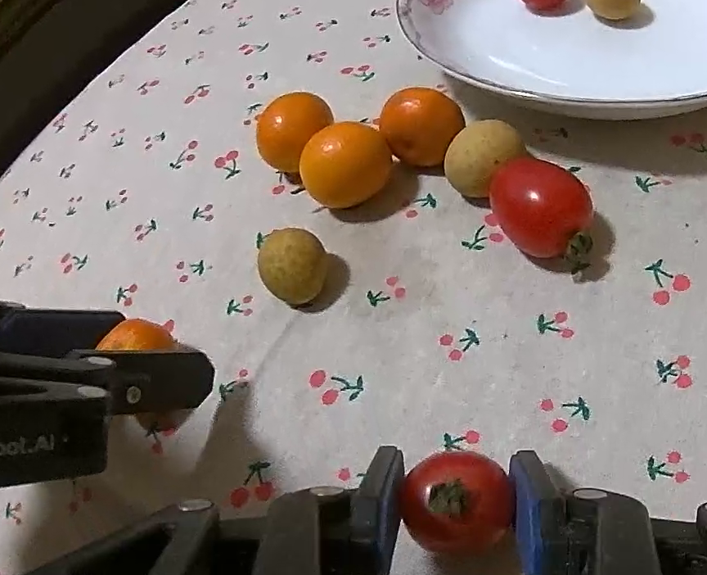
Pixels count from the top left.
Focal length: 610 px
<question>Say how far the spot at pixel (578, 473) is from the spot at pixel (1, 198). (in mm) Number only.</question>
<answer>356</answer>
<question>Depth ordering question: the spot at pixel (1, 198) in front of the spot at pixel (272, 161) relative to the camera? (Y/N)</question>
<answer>N</answer>
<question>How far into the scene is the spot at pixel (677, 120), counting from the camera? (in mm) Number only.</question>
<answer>219</answer>
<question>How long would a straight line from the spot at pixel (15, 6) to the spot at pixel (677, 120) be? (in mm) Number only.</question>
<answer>423</answer>
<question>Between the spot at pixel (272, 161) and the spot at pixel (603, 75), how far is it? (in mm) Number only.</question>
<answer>147</answer>
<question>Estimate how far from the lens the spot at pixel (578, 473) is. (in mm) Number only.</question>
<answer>162</answer>
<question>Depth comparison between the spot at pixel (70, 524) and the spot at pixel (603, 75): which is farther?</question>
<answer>spot at pixel (603, 75)</answer>
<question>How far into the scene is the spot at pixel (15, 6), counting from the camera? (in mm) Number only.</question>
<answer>354</answer>
